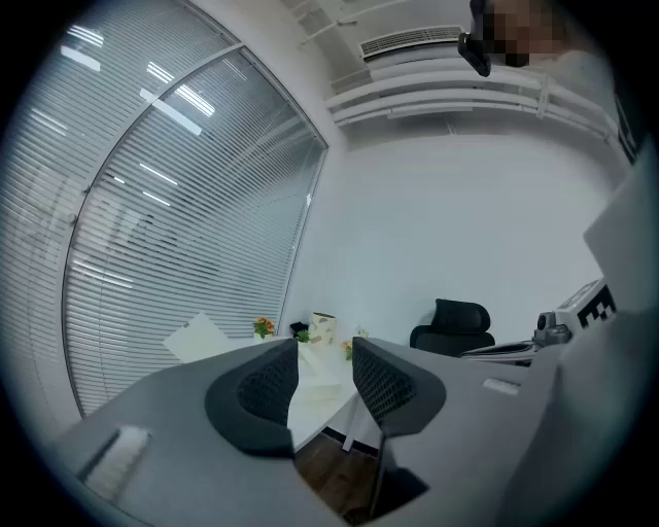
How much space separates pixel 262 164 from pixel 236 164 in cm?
16.1

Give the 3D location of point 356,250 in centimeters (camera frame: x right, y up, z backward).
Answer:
(19.1, 8.7, -110.6)

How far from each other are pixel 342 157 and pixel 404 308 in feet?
4.830

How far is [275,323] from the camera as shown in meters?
0.903

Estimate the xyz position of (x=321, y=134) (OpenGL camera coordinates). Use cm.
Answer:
(-7.0, 106.0, -106.4)

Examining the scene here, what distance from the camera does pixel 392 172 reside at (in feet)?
3.787

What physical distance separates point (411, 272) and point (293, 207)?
86.6 centimetres

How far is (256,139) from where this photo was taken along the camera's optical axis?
26.26 inches

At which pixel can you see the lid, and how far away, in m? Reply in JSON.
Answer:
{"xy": [196, 337], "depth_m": 0.365}

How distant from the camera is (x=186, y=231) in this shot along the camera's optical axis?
1.568ft

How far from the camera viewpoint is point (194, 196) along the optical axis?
0.478 meters

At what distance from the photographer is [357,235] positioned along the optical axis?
1.137 metres

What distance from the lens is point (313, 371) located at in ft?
1.541

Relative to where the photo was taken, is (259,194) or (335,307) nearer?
(259,194)

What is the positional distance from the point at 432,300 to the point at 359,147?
62.79 inches

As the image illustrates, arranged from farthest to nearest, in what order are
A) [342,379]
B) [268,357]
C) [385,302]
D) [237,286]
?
[385,302]
[237,286]
[342,379]
[268,357]

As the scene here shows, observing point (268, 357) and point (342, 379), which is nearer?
point (268, 357)

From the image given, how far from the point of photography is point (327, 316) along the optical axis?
999 millimetres
